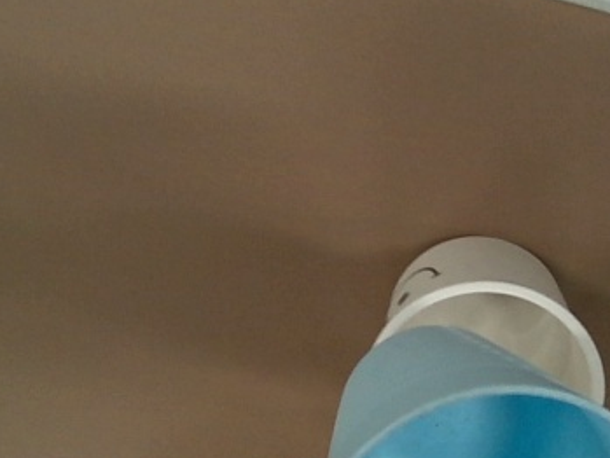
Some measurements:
[request] Which is the more distant of the point at 263,394 and the point at 485,259? Reply in plain English.
[reply] In this photo, of the point at 263,394 and the point at 485,259, the more distant one is the point at 263,394.
[request] How far away from the viewer does the point at 586,451 sit? Reply in plain English.
[reply] As far as I can tell, the point at 586,451 is 17.5 cm from the camera.
[request] From the camera's viewpoint, is the point at 249,408 closer in than the point at 465,413? Return a boolean.
[reply] false
[request] depth of the point at 388,11
Reply in plain English.
[reply] The point at 388,11 lies at roughly 31.2 cm from the camera.
[request] Find the distance between the point at 84,126 and the camera. Reply in plain English.
[reply] The point at 84,126 appears at a camera distance of 35.9 cm.
